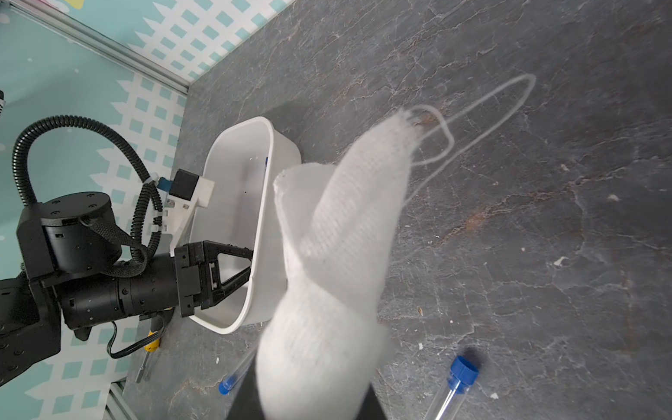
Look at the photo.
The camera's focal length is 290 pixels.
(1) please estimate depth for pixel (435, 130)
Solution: approximately 11.2 in
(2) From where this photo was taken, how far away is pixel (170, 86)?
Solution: approximately 30.2 in
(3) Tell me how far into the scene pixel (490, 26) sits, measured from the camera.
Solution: approximately 10.7 in
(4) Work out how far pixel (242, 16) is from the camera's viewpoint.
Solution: approximately 22.5 in
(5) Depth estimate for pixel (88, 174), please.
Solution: approximately 24.3 in
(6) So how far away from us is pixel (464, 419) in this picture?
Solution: approximately 9.1 in
